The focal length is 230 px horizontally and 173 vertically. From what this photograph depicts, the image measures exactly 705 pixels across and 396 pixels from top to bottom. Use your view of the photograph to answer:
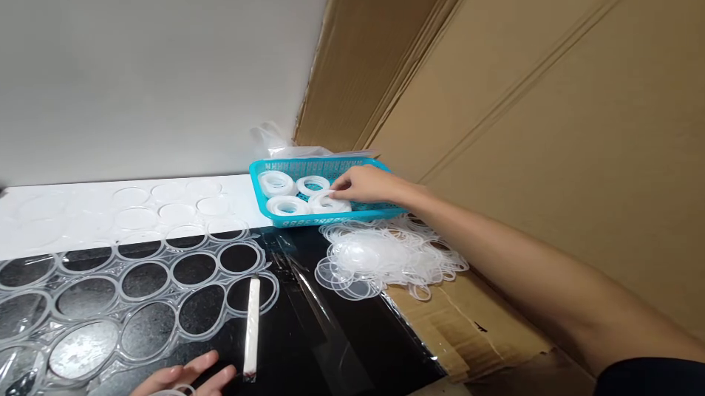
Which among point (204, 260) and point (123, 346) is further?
point (204, 260)

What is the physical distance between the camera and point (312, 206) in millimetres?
405

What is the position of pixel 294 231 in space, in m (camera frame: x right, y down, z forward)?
(-0.098, 0.077, 0.383)

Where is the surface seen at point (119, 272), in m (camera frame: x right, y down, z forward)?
(-0.288, 0.125, 0.212)

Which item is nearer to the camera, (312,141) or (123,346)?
(123,346)

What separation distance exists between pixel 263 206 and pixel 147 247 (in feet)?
0.61

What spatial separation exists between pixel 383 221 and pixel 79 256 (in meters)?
0.48

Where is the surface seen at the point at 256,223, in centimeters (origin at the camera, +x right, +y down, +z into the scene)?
(-16.1, 5.6, 36.5)

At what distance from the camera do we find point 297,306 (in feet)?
0.90

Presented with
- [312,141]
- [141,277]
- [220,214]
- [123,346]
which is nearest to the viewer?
[123,346]

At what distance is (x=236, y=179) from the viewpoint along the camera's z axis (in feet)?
1.45

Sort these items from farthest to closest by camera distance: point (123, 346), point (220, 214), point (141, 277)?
point (220, 214), point (141, 277), point (123, 346)

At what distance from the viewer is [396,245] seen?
0.38 m

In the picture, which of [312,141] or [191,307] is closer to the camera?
[191,307]

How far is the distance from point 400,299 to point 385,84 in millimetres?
463

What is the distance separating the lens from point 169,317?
0.20m

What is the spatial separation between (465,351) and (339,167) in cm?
43.1

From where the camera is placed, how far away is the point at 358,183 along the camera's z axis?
0.37 meters

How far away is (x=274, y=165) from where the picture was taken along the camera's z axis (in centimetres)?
45.4

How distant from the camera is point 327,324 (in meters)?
0.27

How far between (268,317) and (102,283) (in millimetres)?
215

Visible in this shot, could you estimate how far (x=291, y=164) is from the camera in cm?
46.9

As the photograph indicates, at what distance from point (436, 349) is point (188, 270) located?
0.33 meters
